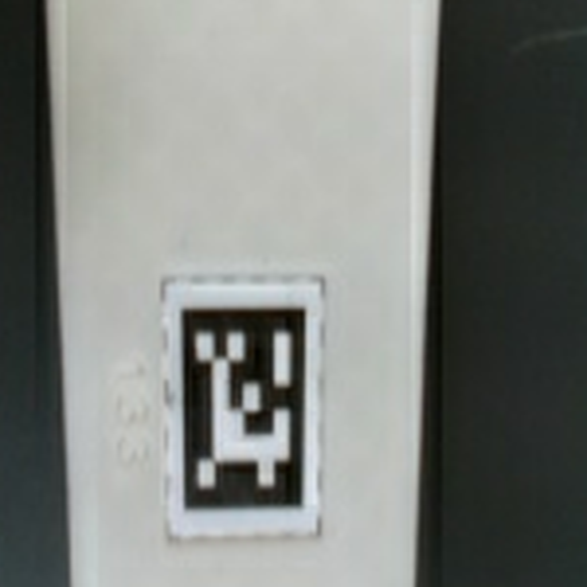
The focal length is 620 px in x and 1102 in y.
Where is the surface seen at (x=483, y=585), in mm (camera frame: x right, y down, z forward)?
(43, 37, 144)

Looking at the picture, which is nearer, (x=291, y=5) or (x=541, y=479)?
(x=291, y=5)

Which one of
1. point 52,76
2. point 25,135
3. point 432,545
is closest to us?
point 52,76

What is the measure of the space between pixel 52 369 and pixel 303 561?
2.38 inches

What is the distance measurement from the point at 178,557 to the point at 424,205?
0.169ft

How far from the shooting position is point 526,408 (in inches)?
5.43

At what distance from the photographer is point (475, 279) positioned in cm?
13.3

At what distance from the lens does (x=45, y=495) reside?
13.3 cm

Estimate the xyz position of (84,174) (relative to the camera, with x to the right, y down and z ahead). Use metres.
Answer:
(-0.032, -0.010, 0.092)

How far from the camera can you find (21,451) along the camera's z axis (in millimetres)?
131

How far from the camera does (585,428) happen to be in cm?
14.0

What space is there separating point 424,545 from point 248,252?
68mm

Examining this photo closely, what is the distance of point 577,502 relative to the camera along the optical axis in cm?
14.2

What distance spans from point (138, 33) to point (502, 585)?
0.349ft

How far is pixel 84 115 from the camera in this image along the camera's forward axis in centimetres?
9.1

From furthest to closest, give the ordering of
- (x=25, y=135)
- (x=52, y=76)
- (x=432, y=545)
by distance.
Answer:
(x=432, y=545) → (x=25, y=135) → (x=52, y=76)

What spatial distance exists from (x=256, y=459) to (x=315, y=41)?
0.04m

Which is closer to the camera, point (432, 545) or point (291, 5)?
point (291, 5)

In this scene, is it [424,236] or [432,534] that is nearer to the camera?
[424,236]

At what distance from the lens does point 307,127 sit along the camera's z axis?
9.4 centimetres

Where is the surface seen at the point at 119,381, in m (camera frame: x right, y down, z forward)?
(-0.028, 0.008, 0.097)

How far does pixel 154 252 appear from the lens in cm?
9.4
